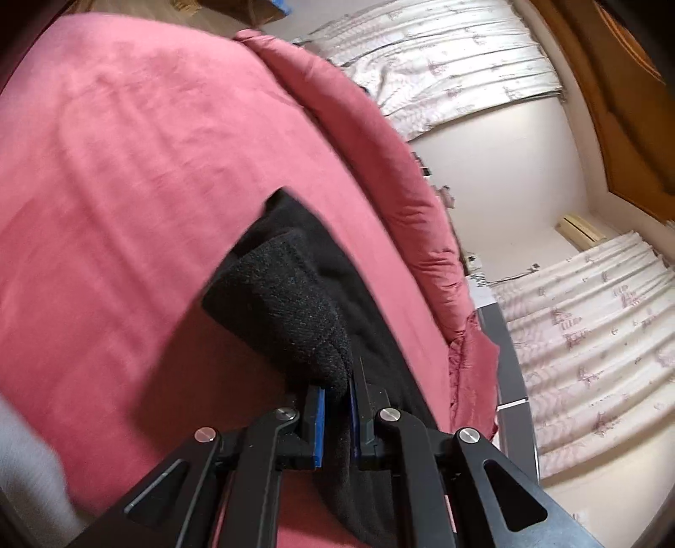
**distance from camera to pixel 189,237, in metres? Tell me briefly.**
The z-distance from the camera to pixel 189,237 is 0.229 metres.

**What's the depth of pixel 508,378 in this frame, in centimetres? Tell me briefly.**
Pixel 508,378 has a depth from the camera of 133.5 centimetres.

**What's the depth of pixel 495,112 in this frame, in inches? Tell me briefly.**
In this image, the depth of pixel 495,112 is roughly 69.8 inches.

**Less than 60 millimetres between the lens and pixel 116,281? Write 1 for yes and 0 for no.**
0

